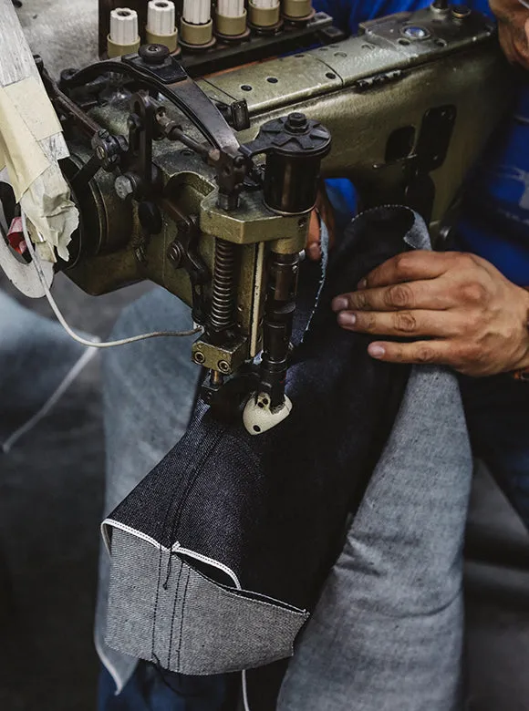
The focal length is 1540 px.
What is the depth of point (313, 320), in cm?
124.7
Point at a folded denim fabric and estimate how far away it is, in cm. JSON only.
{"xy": [260, 491], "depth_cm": 112.3}
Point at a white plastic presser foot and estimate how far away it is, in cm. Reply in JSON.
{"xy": [264, 413], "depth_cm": 110.1}
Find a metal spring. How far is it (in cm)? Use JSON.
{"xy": [223, 286], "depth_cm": 103.1}
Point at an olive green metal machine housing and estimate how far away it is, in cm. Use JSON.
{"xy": [371, 124], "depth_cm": 121.3}
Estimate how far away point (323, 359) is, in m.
1.217
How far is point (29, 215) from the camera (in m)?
1.026
